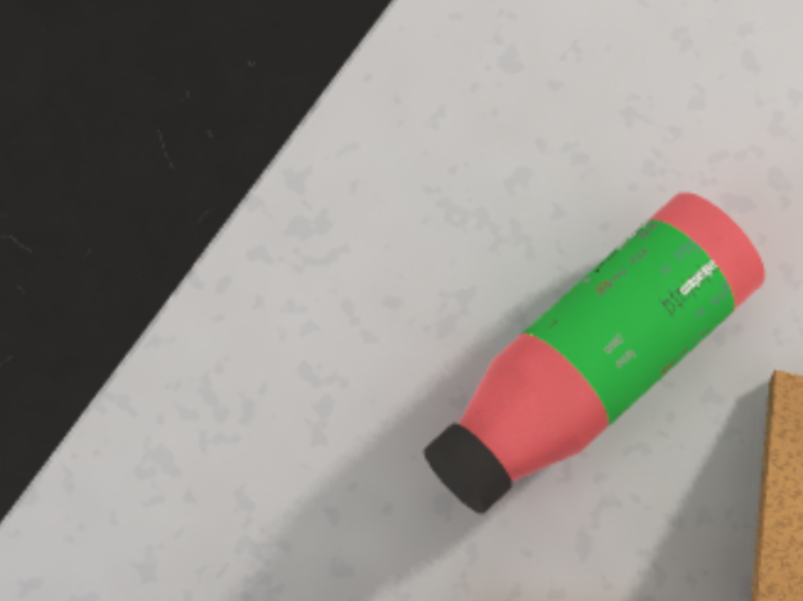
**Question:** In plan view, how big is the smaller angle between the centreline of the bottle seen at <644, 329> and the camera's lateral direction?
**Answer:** 44°

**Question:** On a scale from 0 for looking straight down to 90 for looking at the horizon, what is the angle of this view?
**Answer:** 18°

